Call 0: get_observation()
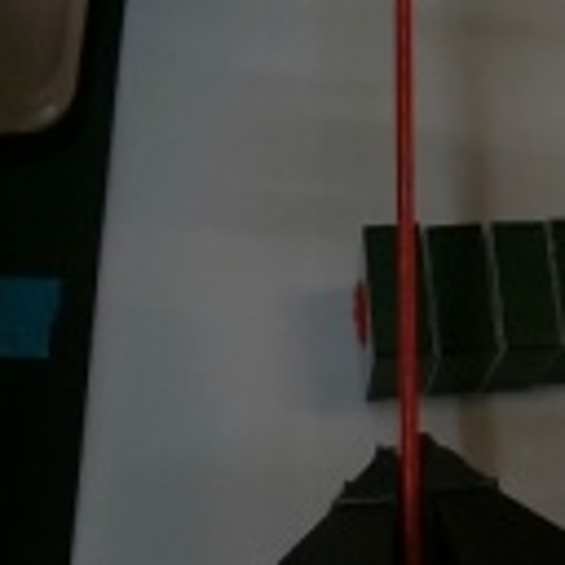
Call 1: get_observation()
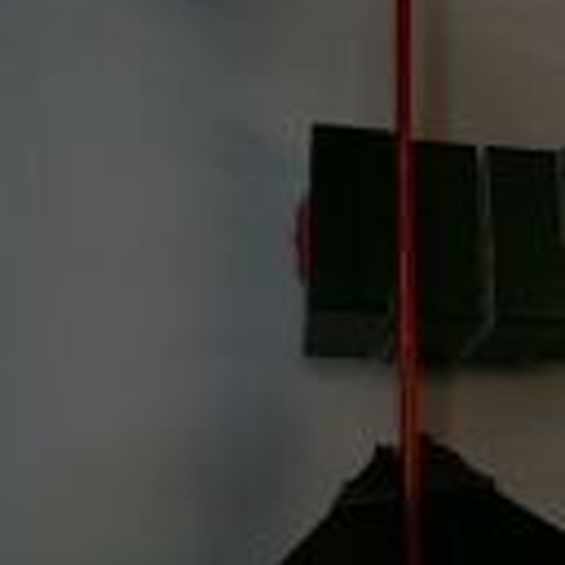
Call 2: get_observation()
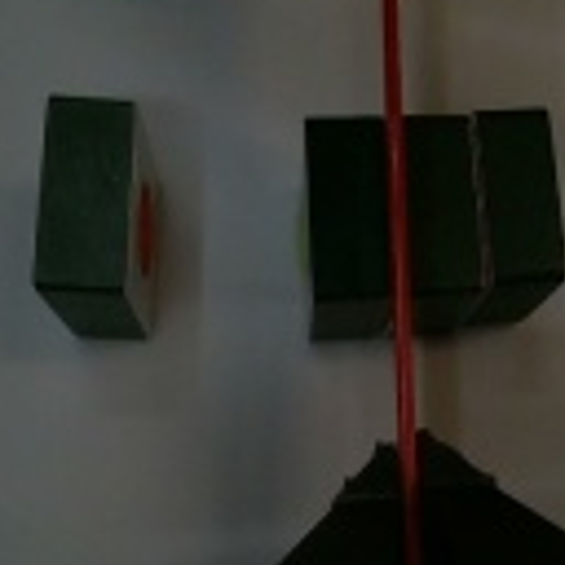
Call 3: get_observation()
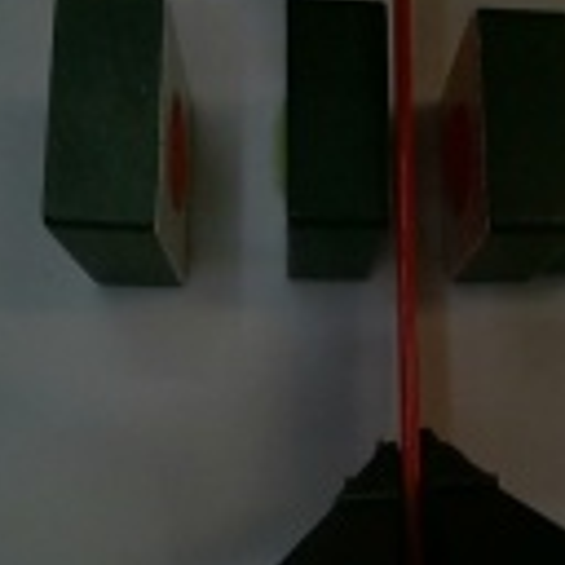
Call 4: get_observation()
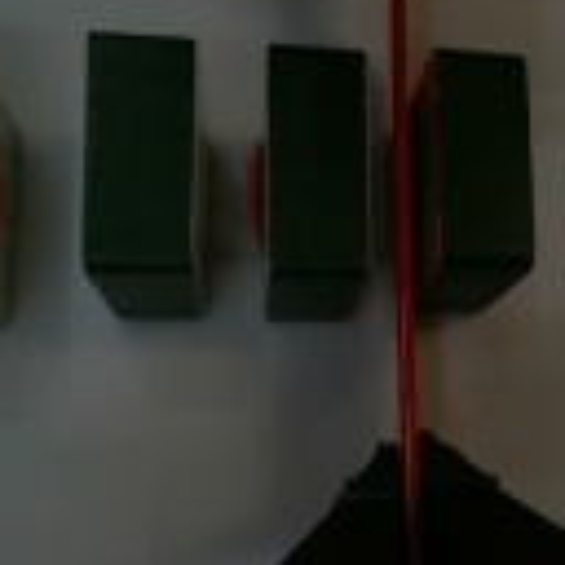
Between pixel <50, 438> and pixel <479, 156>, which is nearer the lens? Pixel <479, 156>.
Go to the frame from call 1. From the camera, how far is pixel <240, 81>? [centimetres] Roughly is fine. 21 centimetres.
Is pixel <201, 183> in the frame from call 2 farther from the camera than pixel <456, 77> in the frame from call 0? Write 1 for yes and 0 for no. 0
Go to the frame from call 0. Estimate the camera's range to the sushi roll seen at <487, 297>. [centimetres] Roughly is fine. 21 centimetres.
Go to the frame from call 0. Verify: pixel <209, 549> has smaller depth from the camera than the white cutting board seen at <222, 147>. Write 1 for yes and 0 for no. 1
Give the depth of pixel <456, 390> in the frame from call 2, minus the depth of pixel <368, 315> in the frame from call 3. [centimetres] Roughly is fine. 3 centimetres.
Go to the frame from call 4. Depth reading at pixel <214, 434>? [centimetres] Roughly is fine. 15 centimetres.
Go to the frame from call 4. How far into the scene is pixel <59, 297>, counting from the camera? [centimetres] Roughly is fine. 16 centimetres.
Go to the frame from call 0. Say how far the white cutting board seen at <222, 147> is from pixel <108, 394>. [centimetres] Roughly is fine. 9 centimetres.
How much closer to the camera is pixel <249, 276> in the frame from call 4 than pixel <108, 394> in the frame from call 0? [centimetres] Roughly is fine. 9 centimetres.
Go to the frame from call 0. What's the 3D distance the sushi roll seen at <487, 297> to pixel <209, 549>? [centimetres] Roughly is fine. 11 centimetres.
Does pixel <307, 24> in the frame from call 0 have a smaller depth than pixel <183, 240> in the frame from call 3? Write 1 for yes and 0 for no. 0
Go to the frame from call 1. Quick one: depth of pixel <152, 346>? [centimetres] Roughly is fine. 19 centimetres.
